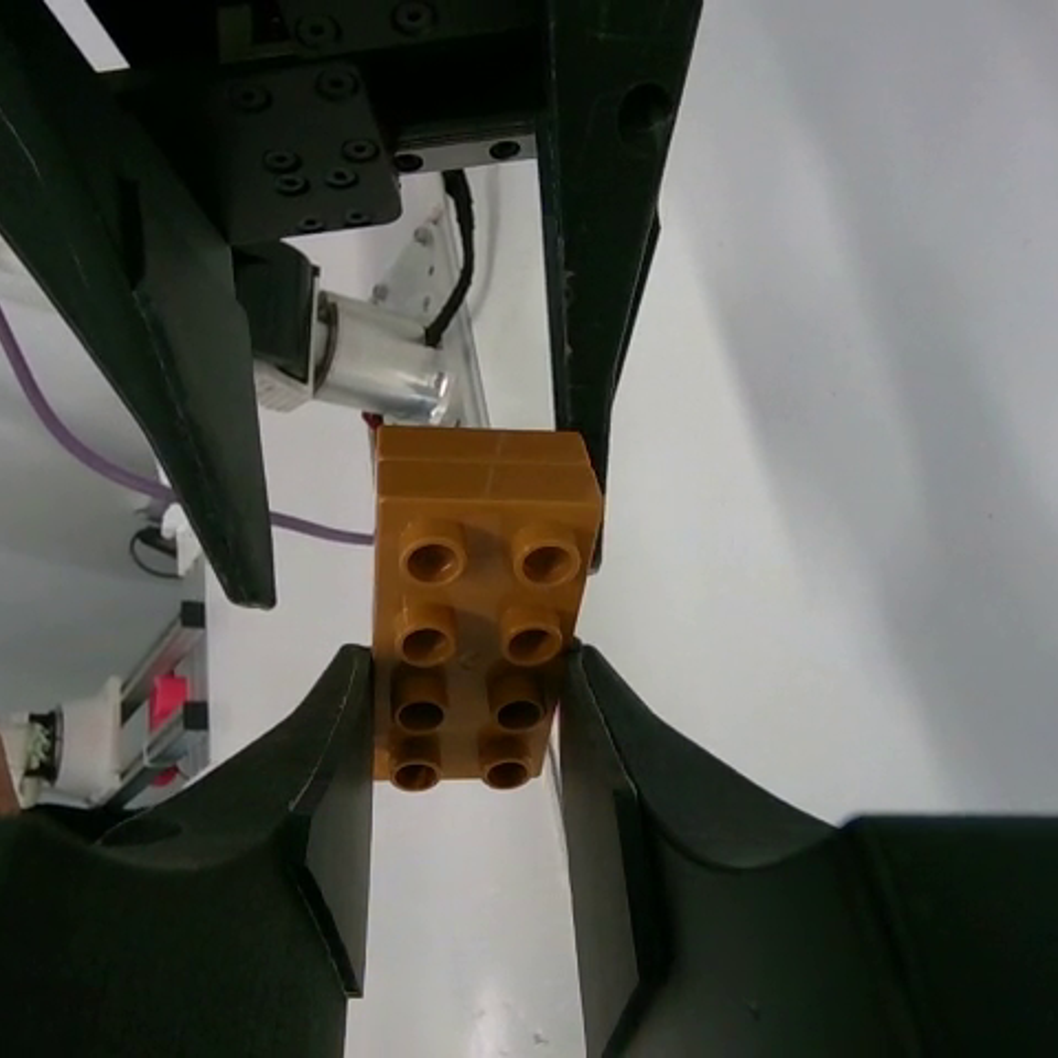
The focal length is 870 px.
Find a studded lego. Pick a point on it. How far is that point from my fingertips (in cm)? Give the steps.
Where the fingertips would meet: at (471, 666), depth ~ 14.9 cm
Studded lego: at (483, 596), depth ~ 12.8 cm
Forward = object depth - fingertip depth = 12.8 - 14.9 = -2.1 cm
Right of the fingertips ~ 0.2 cm
Down from the fingertips ~ -1.3 cm
Distance = sqrt(forward**2 + right**2 + down**2) = sqrt((-2.1)**2 + 0.2**2 + (-1.3)**2) = 2.5 cm
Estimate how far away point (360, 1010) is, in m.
0.546
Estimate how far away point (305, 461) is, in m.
0.725
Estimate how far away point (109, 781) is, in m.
1.040
